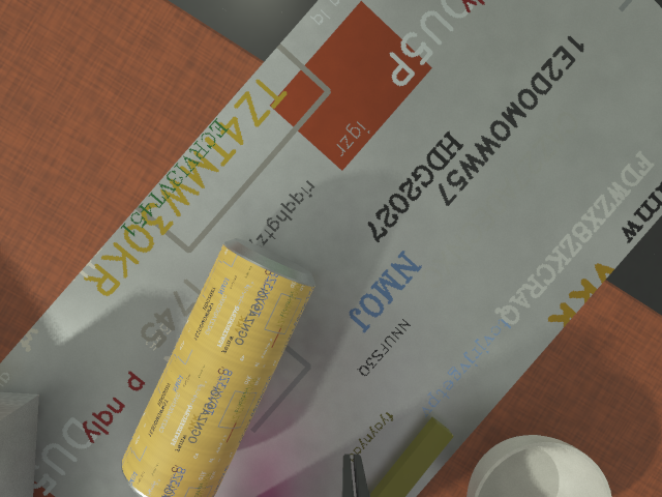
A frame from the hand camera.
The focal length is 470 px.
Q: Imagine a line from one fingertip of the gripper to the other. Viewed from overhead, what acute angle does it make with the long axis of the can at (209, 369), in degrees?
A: around 65 degrees
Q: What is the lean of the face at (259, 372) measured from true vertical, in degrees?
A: around 45 degrees
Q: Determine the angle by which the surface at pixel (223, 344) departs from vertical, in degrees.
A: around 83 degrees
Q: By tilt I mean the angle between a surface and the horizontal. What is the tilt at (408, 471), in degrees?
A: around 0 degrees
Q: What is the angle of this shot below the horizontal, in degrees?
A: around 85 degrees
